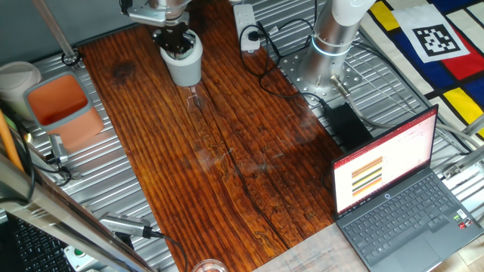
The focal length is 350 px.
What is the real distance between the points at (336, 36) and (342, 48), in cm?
6.1
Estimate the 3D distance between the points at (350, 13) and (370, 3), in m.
0.05
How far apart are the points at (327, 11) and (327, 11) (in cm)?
0.4
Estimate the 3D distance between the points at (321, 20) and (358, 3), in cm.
13.1
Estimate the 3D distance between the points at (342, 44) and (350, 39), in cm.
2.8
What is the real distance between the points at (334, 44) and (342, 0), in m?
0.17
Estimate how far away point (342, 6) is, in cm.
90.6
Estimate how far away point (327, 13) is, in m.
0.97
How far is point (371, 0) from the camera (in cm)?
89.9
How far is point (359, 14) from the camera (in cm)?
94.3
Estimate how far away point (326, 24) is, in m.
1.00
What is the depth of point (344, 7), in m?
0.91
